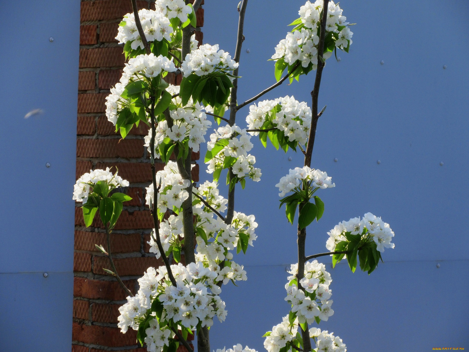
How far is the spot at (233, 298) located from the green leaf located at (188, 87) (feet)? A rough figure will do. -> ~4 feet.
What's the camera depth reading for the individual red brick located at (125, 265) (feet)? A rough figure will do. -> ~6 feet.
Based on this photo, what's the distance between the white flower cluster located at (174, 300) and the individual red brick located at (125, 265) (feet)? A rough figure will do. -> ~2 feet.
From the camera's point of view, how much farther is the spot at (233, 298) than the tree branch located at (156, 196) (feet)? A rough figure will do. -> ~3 feet.
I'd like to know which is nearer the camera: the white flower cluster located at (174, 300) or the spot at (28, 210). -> The white flower cluster located at (174, 300).
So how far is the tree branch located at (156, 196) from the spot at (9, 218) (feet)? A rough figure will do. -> ~3 feet.
